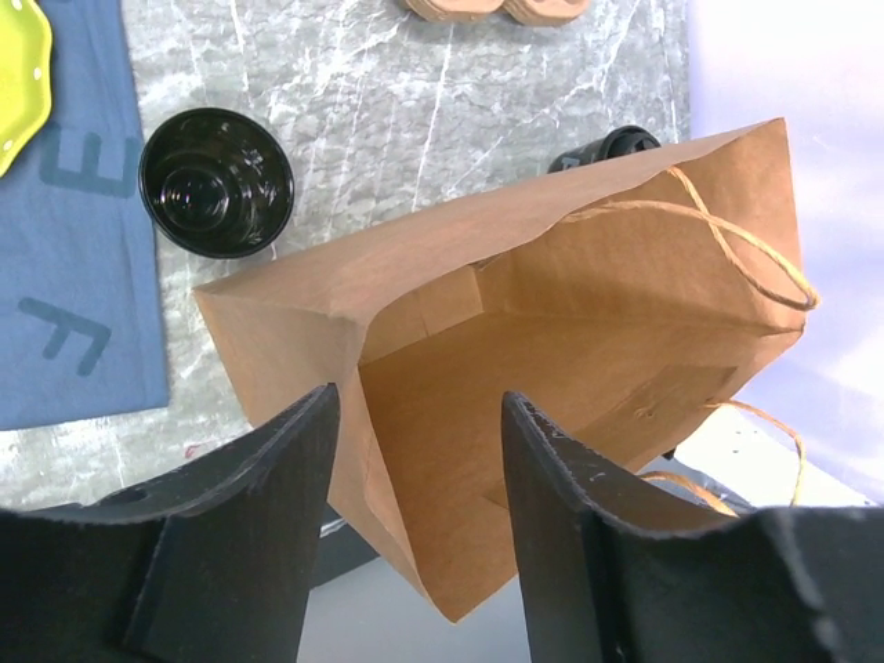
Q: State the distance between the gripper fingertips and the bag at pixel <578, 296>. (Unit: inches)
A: About 12.3 in
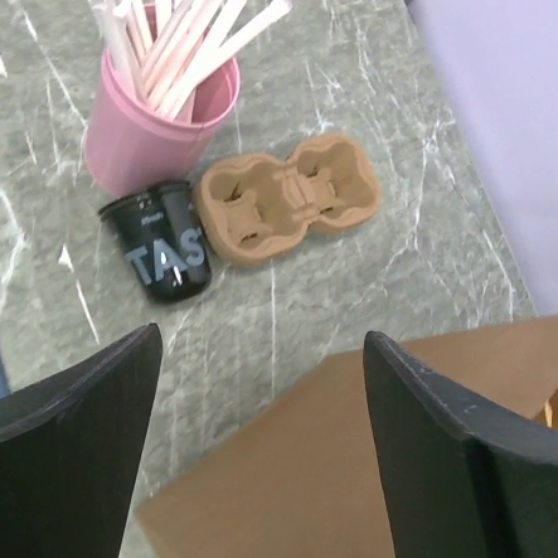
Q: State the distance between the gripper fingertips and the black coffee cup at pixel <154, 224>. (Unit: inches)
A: About 11.7 in
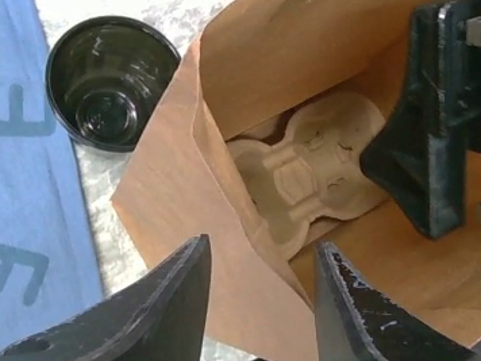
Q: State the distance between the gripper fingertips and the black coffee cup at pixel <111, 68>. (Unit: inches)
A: About 11.6 in
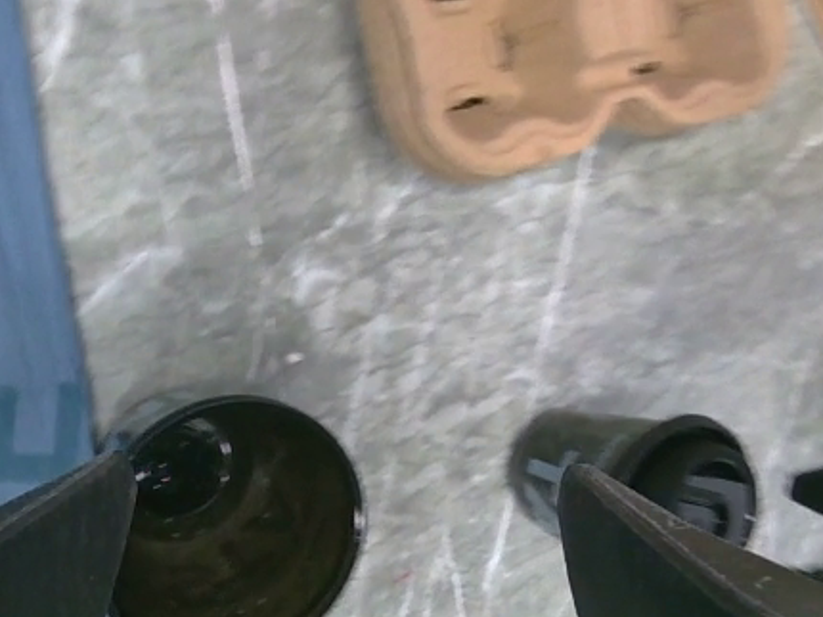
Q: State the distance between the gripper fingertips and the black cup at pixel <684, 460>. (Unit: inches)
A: About 8.6 in
